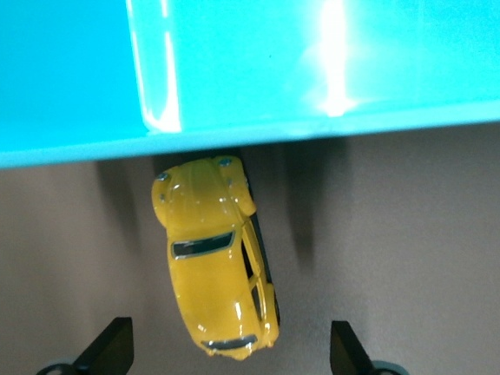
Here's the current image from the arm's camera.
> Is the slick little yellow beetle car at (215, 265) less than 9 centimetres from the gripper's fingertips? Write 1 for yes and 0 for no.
1
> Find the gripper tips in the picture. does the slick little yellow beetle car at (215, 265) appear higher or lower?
higher
